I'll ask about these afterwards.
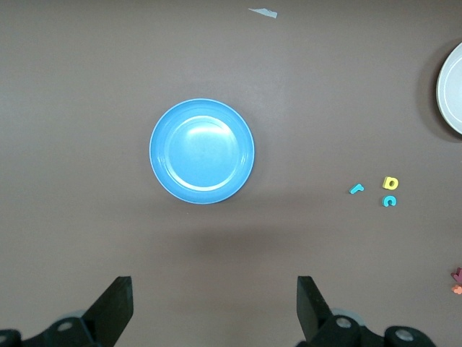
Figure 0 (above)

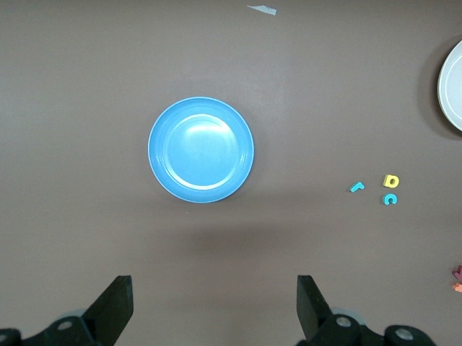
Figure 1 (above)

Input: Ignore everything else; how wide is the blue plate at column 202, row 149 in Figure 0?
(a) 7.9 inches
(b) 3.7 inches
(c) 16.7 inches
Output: (a)
